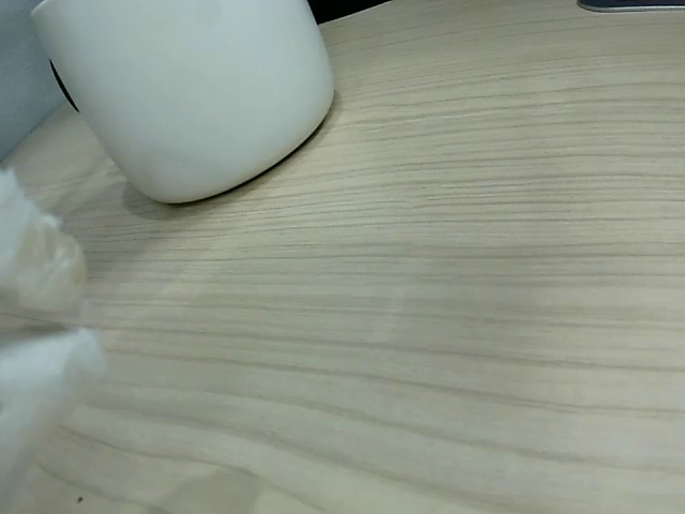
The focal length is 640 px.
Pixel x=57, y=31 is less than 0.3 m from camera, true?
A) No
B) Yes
B) Yes
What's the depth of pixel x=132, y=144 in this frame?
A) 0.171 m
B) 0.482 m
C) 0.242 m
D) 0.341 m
A) 0.171 m
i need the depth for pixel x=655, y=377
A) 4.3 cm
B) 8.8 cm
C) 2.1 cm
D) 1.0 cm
B) 8.8 cm
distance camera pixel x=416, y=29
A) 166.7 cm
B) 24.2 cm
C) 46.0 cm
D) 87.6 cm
B) 24.2 cm
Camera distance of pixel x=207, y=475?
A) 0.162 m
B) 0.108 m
B) 0.108 m
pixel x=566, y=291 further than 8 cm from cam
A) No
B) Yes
B) Yes
